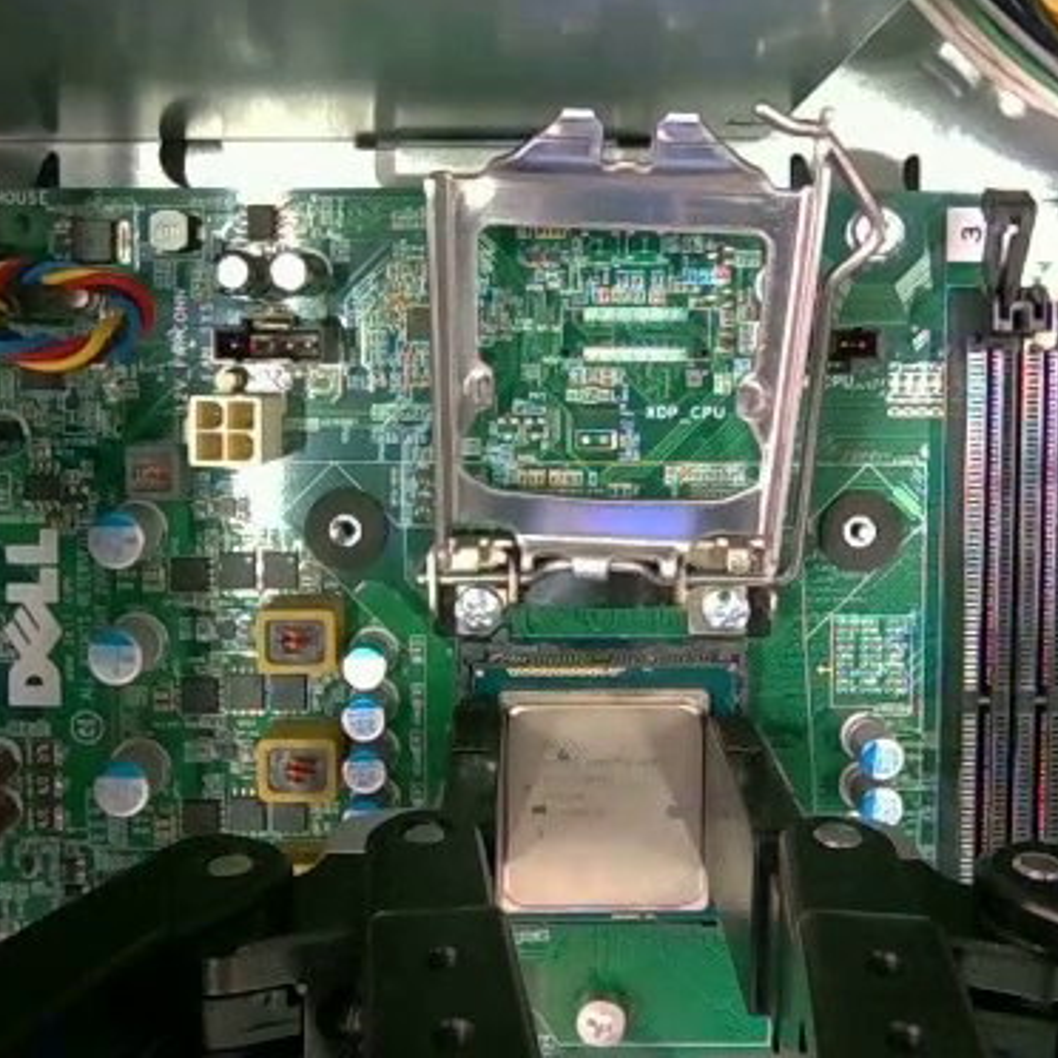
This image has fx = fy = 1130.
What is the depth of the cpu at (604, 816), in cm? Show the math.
True size ≈ 3.1 cm
Edge pixels: (604, 692), (604, 911)
Size in pixels = 911 − 692 = 219 px
Distance = focal length × true size ÷ size in pixels = 1130 × 3.1 ÷ 219 = 16.0 cm
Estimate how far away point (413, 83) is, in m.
0.135
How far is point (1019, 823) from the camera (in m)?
0.164
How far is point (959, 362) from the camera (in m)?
0.162
